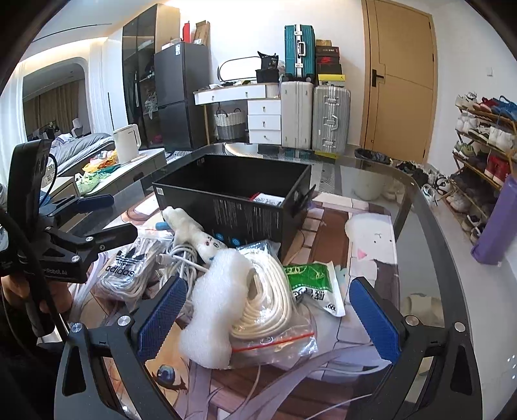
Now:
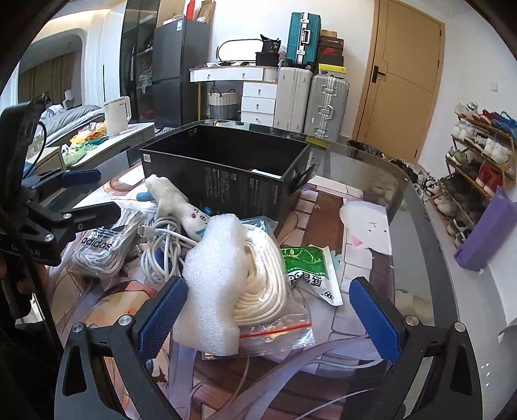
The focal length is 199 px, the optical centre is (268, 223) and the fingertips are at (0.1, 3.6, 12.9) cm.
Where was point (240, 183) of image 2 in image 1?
[245, 211]
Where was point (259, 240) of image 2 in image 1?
[264, 261]
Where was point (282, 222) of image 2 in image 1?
[288, 242]
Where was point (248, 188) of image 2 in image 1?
[253, 215]
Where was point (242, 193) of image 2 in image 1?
[248, 220]
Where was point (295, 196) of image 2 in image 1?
[300, 216]
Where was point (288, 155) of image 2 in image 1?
[291, 177]
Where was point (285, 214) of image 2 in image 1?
[291, 235]
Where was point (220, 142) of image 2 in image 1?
[227, 171]
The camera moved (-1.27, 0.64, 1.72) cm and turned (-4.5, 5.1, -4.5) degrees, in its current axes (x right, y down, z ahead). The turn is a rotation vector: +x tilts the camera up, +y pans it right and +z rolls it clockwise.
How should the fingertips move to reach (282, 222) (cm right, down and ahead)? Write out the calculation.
Same point in image 1: (288, 242)
Lens distortion: small
Without the rotation = (288, 242) rotated by (4.5, -5.1, 4.5) degrees = (269, 227)
Parallax in x = 269 - 282 = -13 px
Pixels from centre = 269 - 268 = 1 px
Depth = (focal length * move right - pixels from centre * move ahead) / parallax = (199 * (-1.27) - 1 * 1.72) / (-13) = (-252.73 - 1.72) / (-13) = -254.45 / (-13) = 19.6 cm
Right of the camera = (x - centre x) * depth / focal length = (282 - 268) * 19.6 / 199 = 1.4 cm
Down from the camera = (y - centre y) * depth / focal length = (222 - 223) * 19.6 / 199 = -0.1 cm
From the fingertips = (right, down, depth) - fingertips = (1.4, -0.1, 19.6) - (0.1, 3.6, 12.9) = (1.3, -3.7, 6.7) cm
If I closed now, would that point be between the fingertips? no
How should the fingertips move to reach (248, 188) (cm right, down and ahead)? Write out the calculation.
Same point in image 1: (253, 215)
Lens distortion: small
Without the rotation = (253, 215) rotated by (4.5, -5.1, 4.5) degrees = (236, 197)
Parallax in x = 236 - 248 = -12 px
Pixels from centre = 236 - 268 = -32 px
Depth = (focal length * move right - pixels from centre * move ahead) / parallax = (199 * (-1.27) - (-32) * 1.72) / (-12) = (-252.73 - (-55.04)) / (-12) = -197.69 / (-12) = 16.5 cm
Right of the camera = (x - centre x) * depth / focal length = (248 - 268) * 16.5 / 199 = -1.7 cm
Down from the camera = (y - centre y) * depth / focal length = (188 - 223) * 16.5 / 199 = -2.9 cm
From the fingertips = (right, down, depth) - fingertips = (-1.7, -2.9, 16.5) - (0.1, 3.6, 12.9) = (-1.8, -6.5, 3.6) cm
If I closed now, would that point be between the fingertips? no
